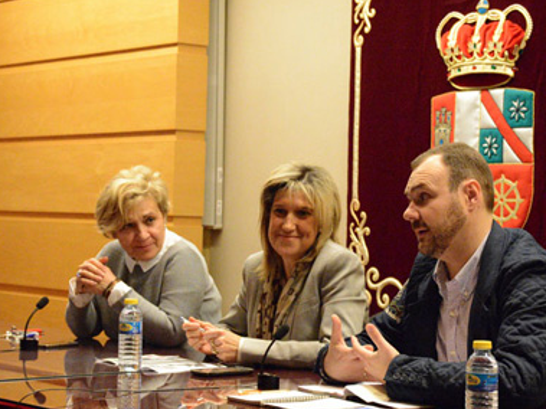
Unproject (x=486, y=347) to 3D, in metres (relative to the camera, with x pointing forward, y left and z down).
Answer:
(1.97, -0.42, 0.28)

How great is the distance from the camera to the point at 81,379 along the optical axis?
266 centimetres

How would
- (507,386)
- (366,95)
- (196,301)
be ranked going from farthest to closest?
(366,95), (196,301), (507,386)

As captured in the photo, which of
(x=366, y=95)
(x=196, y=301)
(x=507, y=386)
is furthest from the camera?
(x=366, y=95)

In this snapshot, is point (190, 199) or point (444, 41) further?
point (190, 199)

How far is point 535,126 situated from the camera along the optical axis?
12.6 ft

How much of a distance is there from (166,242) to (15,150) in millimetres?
2612

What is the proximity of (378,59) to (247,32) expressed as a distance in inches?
39.0

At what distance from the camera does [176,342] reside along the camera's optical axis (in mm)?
3510

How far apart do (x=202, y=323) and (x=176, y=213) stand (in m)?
2.03

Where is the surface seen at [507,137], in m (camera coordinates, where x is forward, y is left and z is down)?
(3.89, -0.90, -0.26)

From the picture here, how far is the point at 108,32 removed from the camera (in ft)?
18.0

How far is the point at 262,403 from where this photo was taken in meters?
2.27

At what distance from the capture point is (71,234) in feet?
18.6

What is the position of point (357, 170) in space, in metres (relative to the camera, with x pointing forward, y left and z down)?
(4.48, -0.37, -0.15)

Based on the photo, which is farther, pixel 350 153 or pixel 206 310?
pixel 350 153

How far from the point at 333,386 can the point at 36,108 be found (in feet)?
12.5

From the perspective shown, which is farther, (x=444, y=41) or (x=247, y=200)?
(x=247, y=200)

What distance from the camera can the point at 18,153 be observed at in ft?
19.9

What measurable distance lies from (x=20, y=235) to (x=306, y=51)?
7.14 feet

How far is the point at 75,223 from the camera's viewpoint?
222 inches

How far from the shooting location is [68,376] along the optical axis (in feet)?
8.88

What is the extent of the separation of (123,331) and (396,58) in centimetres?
197
